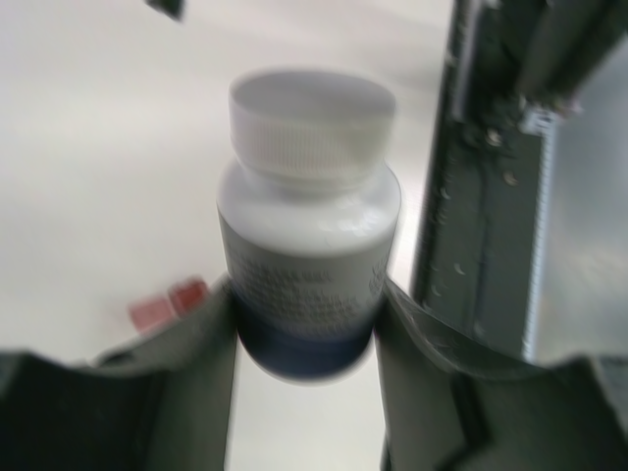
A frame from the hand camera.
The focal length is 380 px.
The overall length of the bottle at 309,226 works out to 3.9 inches.
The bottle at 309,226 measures 1.9 inches across.
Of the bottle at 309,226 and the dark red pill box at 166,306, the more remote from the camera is the dark red pill box.
